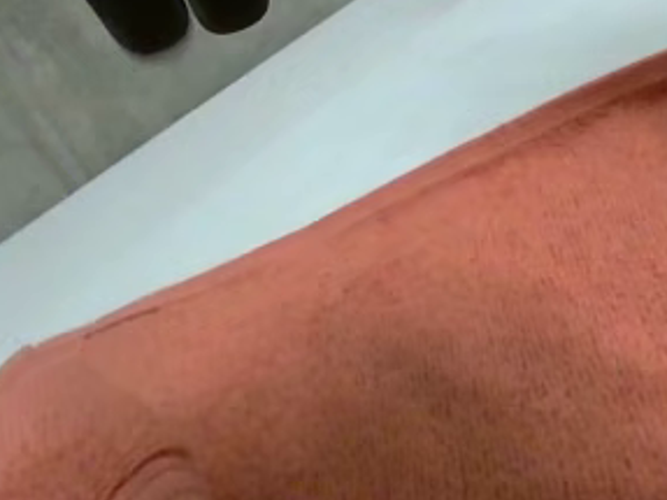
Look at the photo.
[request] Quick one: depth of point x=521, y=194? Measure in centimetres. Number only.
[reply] 26.2
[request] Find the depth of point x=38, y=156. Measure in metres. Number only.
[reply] 0.589
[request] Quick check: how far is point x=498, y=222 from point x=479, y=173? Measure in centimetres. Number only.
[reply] 2.9
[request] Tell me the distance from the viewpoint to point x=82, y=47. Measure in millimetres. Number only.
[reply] 597
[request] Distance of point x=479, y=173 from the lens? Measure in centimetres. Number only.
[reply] 28.2
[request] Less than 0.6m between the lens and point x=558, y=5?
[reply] yes
